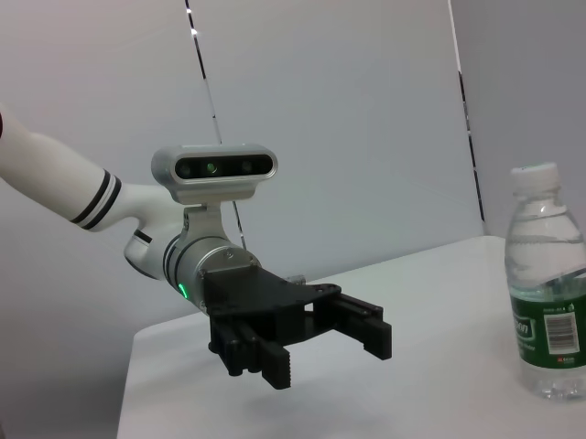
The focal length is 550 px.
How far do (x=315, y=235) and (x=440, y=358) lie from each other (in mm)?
402

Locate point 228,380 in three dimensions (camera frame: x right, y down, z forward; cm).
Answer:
(-7.4, 16.8, 58.4)

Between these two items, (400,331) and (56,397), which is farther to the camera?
(56,397)

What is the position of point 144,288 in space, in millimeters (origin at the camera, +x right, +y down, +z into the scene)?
(-237, 103, 852)

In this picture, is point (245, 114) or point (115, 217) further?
point (245, 114)

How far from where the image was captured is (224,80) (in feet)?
2.77

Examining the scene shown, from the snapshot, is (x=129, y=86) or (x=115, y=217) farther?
(x=129, y=86)

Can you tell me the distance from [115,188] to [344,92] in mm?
433

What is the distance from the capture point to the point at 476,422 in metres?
0.42

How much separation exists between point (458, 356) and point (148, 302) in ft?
1.64

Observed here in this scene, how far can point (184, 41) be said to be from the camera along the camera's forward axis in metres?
0.82

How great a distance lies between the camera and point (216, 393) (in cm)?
56.2

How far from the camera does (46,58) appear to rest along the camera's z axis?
79.3 centimetres

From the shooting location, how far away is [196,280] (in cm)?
43.3

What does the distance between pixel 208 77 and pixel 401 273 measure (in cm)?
41.5

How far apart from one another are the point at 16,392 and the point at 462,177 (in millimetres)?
779

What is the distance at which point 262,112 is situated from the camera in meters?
0.86

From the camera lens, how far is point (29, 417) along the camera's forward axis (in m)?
0.85

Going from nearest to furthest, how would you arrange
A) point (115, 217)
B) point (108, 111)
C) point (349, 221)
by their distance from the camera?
point (115, 217)
point (108, 111)
point (349, 221)

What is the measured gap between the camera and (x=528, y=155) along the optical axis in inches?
31.42

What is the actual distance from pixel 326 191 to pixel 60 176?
451 mm

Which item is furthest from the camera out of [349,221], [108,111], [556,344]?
[349,221]

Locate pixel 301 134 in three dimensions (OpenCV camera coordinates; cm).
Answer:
(0.4, -13.7, 87.6)
